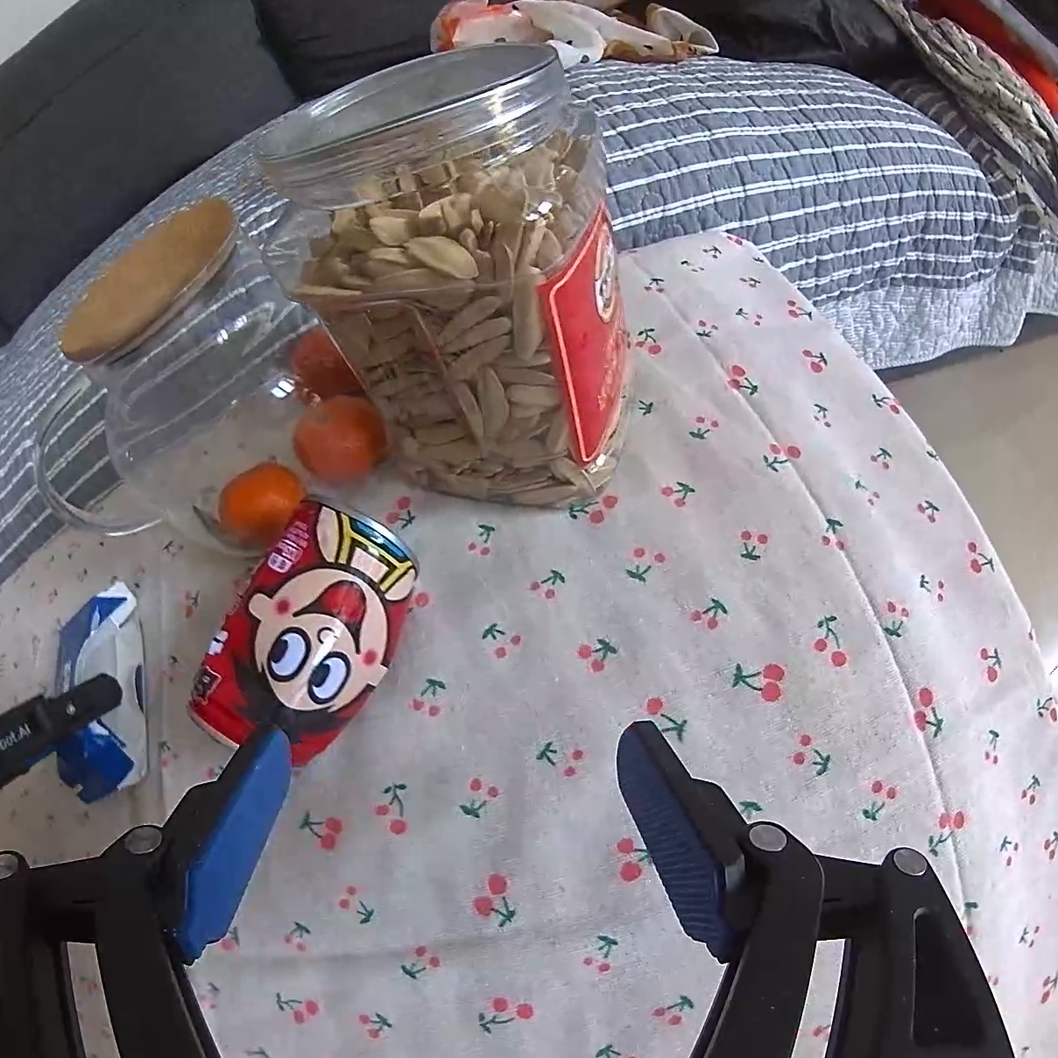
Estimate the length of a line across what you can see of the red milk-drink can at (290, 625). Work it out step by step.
Actual size ≈ 5.4 cm
Edge pixels: (241, 594), (378, 681)
Size in pixels = √((378 - 241)² + (681 - 594)²) = 162 px
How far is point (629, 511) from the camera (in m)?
0.191
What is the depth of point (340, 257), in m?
0.124
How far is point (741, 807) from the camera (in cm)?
14.0
